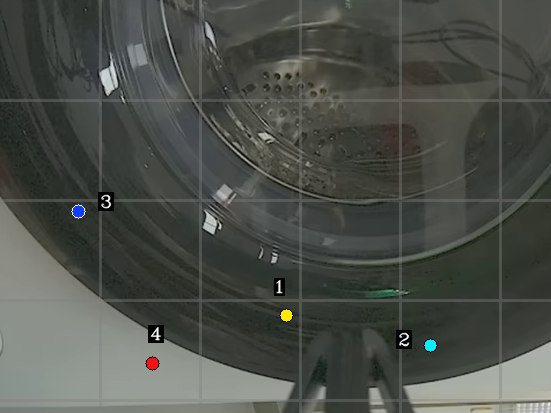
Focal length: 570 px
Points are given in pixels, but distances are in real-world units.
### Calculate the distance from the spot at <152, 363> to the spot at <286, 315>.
The spot at <286, 315> lies at a distance from the spot at <152, 363> of about 4.9 inches.

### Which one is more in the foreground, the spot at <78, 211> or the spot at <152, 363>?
Of the spot at <78, 211> and the spot at <152, 363>, the one in front from the camera's view is the spot at <78, 211>.

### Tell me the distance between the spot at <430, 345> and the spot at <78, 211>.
As the crow flies, the spot at <430, 345> to the spot at <78, 211> is 10.6 inches.

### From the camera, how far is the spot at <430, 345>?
From the look of it, the spot at <430, 345> is 16.1 inches from the camera.

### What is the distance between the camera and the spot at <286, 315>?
The camera's distance to the spot at <286, 315> comes out to 17.7 inches.

